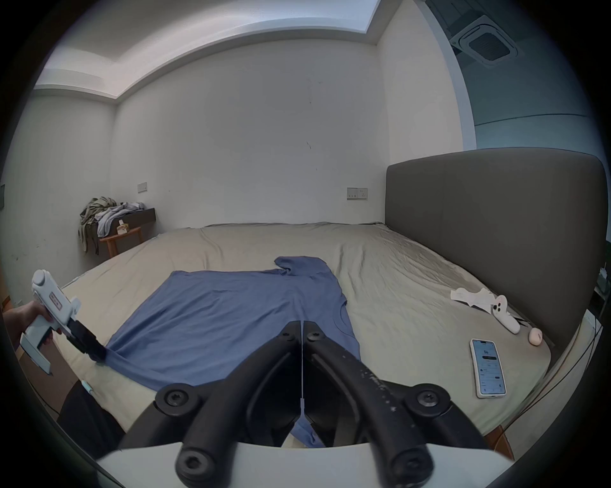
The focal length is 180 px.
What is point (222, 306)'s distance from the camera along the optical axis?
0.447 metres

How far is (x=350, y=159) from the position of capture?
52.71 inches

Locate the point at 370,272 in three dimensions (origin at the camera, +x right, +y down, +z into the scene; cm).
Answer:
(24.1, 10.2, 63.9)

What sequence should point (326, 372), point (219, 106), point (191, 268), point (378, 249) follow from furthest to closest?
point (219, 106), point (378, 249), point (191, 268), point (326, 372)

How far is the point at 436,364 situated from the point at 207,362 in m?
0.445

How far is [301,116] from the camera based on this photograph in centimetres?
123.3

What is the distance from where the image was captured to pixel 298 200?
4.770 ft

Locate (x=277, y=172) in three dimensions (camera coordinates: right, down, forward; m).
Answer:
(-0.234, -0.583, 1.385)

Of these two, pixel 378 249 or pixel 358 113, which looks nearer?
pixel 378 249

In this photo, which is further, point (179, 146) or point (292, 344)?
point (179, 146)

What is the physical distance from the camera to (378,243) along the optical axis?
0.957 metres

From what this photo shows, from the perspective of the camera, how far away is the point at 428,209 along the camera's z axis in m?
0.802

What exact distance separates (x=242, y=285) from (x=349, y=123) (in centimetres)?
143.9

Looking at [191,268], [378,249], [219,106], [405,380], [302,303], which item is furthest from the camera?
[219,106]

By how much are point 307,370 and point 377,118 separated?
172.1cm

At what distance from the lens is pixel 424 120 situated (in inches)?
29.87

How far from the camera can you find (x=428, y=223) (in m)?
0.808

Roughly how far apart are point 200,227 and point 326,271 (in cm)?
142.5

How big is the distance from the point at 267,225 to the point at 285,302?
1.033 meters

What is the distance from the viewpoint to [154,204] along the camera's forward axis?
1441 mm

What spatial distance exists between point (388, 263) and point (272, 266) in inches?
18.72

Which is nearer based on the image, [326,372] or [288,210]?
[326,372]

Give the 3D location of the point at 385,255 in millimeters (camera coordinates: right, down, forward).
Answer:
(373, 50, 791)
